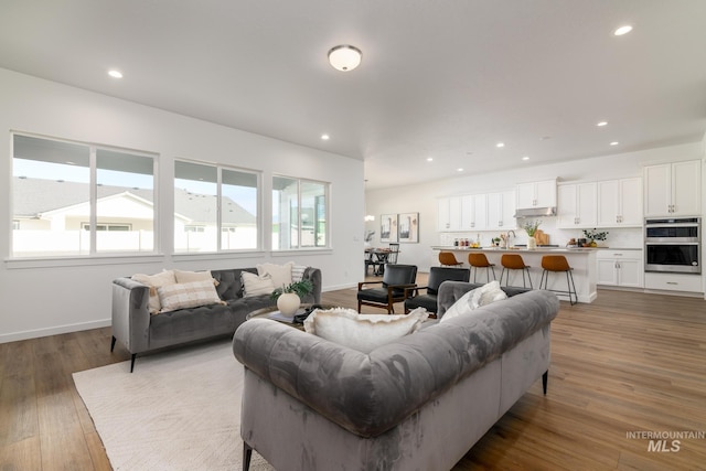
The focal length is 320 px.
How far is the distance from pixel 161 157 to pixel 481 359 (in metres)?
4.80

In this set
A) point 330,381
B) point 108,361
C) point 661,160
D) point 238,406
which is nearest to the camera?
point 330,381

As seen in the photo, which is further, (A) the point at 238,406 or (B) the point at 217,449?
(A) the point at 238,406

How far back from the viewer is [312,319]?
1444 mm

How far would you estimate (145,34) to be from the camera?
9.22 feet

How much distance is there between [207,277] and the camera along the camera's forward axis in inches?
140

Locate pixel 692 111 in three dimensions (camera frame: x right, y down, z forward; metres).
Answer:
(4.83, -1.76, 4.56)

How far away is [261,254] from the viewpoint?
18.4 feet

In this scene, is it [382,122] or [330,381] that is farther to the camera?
[382,122]

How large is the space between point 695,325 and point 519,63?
155 inches

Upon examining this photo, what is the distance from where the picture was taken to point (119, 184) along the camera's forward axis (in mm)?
4316

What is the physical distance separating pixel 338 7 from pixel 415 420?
2759mm

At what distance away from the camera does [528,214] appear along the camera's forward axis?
7773mm

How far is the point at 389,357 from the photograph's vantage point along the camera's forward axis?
3.43 ft

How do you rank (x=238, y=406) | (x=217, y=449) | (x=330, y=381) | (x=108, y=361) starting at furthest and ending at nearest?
(x=108, y=361), (x=238, y=406), (x=217, y=449), (x=330, y=381)

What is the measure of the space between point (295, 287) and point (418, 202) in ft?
26.5

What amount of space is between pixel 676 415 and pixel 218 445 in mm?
2852

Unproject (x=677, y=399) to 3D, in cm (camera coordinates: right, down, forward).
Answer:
(229, 116, 226)

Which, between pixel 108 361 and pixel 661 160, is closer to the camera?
pixel 108 361

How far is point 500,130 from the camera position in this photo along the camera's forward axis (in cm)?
531

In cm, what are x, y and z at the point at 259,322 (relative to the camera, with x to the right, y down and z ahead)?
(-43, 41, 149)

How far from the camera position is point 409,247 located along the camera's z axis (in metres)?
10.6

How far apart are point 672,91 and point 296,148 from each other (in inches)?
215
